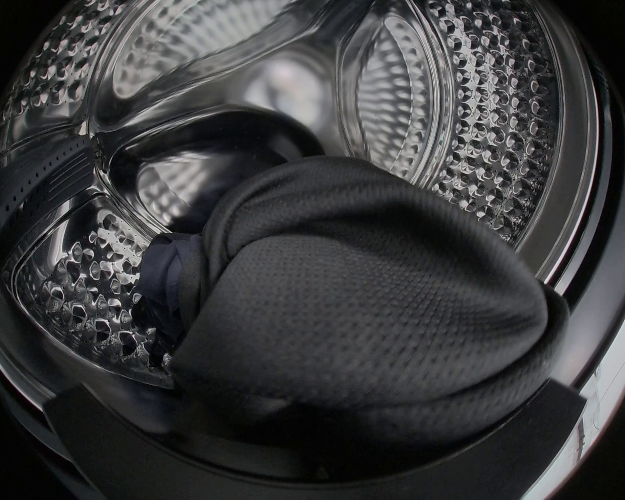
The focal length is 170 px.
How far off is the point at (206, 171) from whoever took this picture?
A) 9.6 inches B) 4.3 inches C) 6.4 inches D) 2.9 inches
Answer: C
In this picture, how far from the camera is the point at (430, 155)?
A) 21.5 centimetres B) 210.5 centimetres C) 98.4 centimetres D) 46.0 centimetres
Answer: A
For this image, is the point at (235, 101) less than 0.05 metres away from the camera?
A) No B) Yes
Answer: A
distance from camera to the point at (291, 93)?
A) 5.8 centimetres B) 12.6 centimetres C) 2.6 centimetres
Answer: B
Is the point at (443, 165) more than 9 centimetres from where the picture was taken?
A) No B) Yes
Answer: B
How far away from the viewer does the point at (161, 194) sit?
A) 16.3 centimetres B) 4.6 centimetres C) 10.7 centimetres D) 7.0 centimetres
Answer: A
